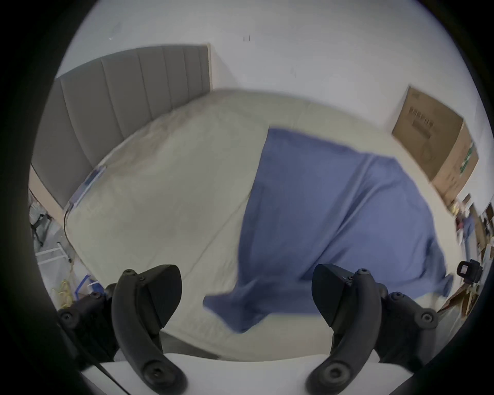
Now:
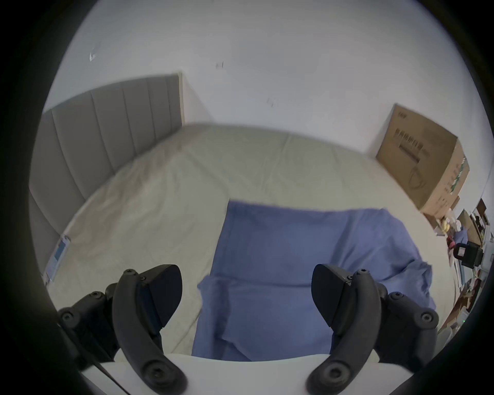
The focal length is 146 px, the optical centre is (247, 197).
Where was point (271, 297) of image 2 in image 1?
[313, 187]
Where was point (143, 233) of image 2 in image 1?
[194, 146]
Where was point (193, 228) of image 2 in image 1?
[241, 142]
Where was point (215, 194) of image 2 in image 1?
[256, 125]
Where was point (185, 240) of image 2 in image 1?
[236, 148]
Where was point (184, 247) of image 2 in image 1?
[235, 152]
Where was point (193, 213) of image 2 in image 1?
[240, 134]
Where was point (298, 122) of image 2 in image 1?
[319, 92]
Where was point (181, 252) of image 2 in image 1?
[233, 155]
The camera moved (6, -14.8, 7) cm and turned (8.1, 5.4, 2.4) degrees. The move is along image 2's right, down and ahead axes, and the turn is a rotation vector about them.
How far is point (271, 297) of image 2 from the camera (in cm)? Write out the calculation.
Same point in image 1: (313, 187)
Lens distortion: too large to triangulate
Depth ≈ 19.9 cm
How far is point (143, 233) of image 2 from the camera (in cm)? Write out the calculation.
Same point in image 1: (194, 146)
Lens distortion: too large to triangulate
Depth ≈ 25.6 cm
